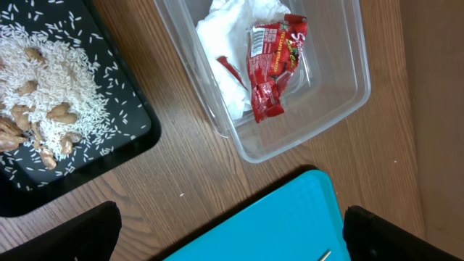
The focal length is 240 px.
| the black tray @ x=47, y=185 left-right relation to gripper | Left. |
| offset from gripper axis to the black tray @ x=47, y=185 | Left 21.9 cm and down 10.7 cm. |
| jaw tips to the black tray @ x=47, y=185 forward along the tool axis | 14.7 cm. |
